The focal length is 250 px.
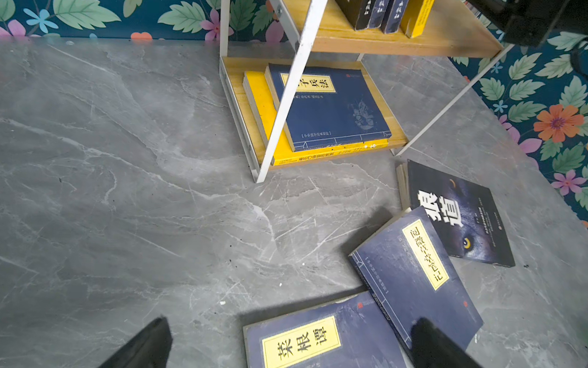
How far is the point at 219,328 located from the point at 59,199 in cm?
21.6

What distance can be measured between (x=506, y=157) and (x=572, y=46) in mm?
276

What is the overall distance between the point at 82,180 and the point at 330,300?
322 mm

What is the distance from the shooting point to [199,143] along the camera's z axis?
1.163 feet

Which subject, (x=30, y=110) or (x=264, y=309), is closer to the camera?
(x=264, y=309)

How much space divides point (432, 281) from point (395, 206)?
0.392ft

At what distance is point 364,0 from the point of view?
19.3cm

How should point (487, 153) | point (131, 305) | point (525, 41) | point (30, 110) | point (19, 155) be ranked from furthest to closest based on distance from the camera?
point (487, 153) → point (30, 110) → point (19, 155) → point (131, 305) → point (525, 41)

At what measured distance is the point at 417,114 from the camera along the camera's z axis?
1.901ft

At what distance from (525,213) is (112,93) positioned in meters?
0.800

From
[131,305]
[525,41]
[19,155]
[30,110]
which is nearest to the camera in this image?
[525,41]

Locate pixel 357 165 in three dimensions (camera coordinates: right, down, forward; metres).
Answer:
(0.111, -0.030, 0.436)

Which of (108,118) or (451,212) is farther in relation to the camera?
(451,212)

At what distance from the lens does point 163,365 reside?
8.8cm

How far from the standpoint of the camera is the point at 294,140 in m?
0.333

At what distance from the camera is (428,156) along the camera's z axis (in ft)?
1.693

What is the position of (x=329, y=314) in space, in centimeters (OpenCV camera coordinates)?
(4.1, 14.3, 28.4)

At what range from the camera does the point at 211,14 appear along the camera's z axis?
43.7 centimetres

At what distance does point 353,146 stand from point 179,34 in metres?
0.351

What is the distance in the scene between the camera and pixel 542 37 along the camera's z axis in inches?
8.08

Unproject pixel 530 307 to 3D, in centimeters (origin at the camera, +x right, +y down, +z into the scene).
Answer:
(40.2, 19.6, 41.4)

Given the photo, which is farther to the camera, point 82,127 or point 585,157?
point 585,157

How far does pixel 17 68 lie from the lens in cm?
32.4
